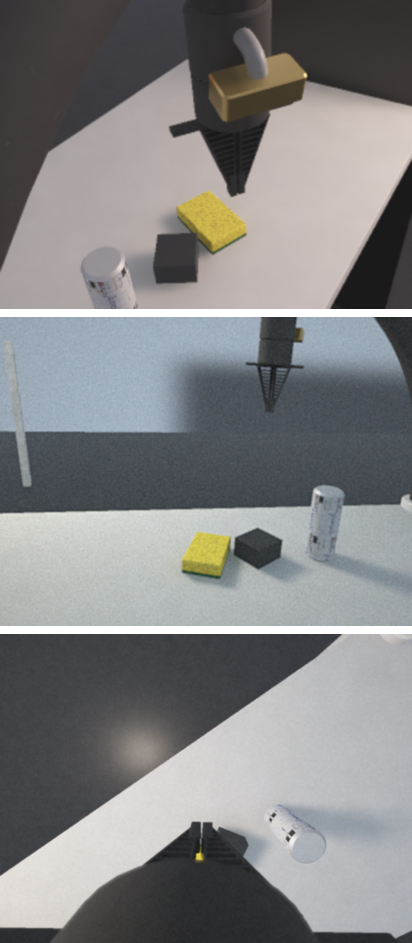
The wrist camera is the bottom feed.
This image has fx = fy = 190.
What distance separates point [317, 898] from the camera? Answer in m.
0.433 metres
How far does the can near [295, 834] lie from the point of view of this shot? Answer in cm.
26.7 centimetres
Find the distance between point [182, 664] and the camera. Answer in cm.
106.6 centimetres
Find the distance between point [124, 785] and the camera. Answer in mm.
1201 millimetres
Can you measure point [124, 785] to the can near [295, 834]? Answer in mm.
1132 millimetres
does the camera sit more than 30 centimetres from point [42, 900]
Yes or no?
yes
